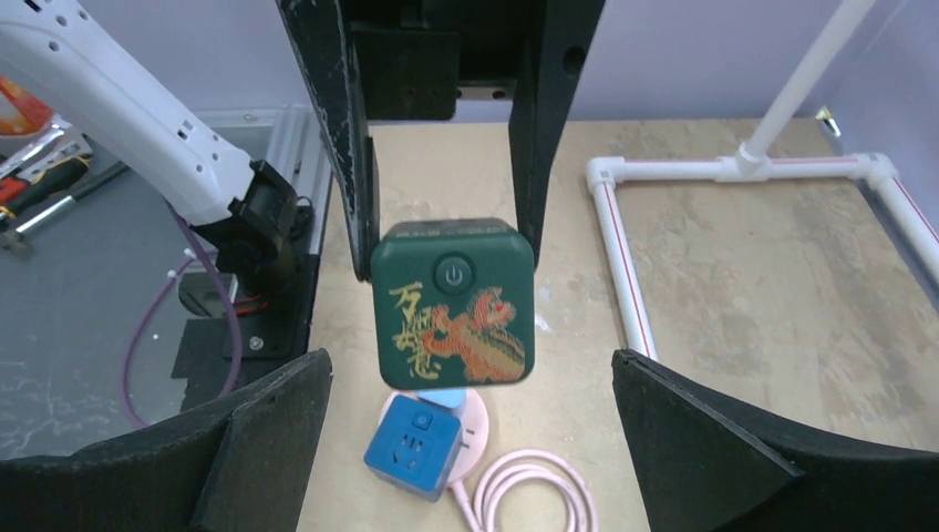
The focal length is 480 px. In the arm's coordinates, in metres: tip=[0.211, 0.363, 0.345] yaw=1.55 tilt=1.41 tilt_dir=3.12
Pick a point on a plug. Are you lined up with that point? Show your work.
Plug: pixel (412, 451)
Where the gripper would land, going straight down: (470, 390)
Error right in the picture: about -0.041 m
Error up in the picture: about 0.030 m (measured parallel to the ground, though from here the point appears below the landing spot)
Picture right, in the arm's axes = (cos(yaw), sin(yaw)) = (cos(1.55), sin(1.55)) = (0.021, 1.000)
Picture up, in the arm's axes = (-sin(yaw), cos(yaw)) = (-1.000, 0.021)
Move = error right * picture right + error up * picture up = -0.041 * (0.021, 1.000) + 0.030 * (-1.000, 0.021) = (-0.031, -0.040) m
Goal = tip + move = (0.211, 0.363) + (-0.031, -0.040) = (0.180, 0.323) m
Distance to move = sqrt((-0.031)^2 + (-0.040)^2) = 0.051 m
Lined up (within 0.02 m)? 0.051 >= 0.02, so no
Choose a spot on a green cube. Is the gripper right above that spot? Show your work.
Green cube: pixel (451, 265)
Where the gripper would land, going straight down: (470, 390)
Error right in the picture: about -0.008 m
Error up in the picture: about 0.032 m
Picture right, in the arm's axes = (cos(yaw), sin(yaw)) = (cos(1.55), sin(1.55)) = (0.021, 1.000)
Picture up, in the arm's axes = (-sin(yaw), cos(yaw)) = (-1.000, 0.021)
Move = error right * picture right + error up * picture up = -0.008 * (0.021, 1.000) + 0.032 * (-1.000, 0.021) = (-0.032, -0.007) m
Goal = tip + move = (0.211, 0.363) + (-0.032, -0.007) = (0.179, 0.356) m
Distance to move = sqrt((-0.032)^2 + (-0.007)^2) = 0.033 m
Lined up (within 0.02 m)? 0.033 >= 0.02, so no
